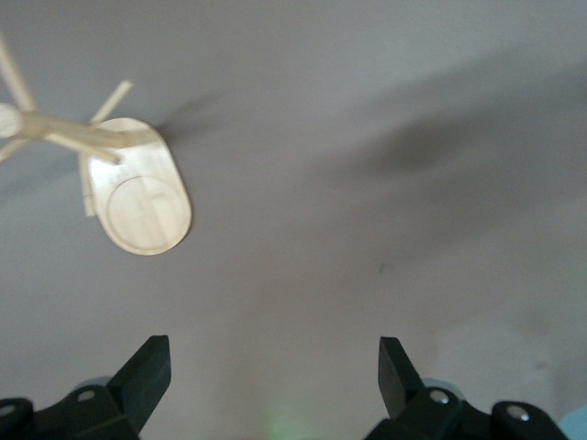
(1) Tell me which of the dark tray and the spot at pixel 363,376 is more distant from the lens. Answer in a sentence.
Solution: I can't answer that: there isn't a dark tray in the photo.
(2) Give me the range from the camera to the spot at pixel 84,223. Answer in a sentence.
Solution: The camera is 56.4 centimetres from the spot at pixel 84,223.
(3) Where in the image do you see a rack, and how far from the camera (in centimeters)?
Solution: 54,133, 30.3 centimetres
